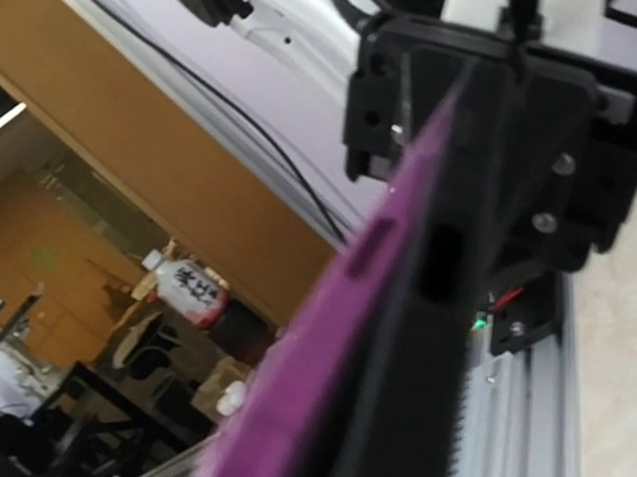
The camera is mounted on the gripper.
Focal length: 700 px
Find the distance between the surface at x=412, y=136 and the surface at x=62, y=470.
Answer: Straight line: 285.0 centimeters.
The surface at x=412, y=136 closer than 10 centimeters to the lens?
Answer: nope
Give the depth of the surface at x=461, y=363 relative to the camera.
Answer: It's about 7.8 centimeters away.
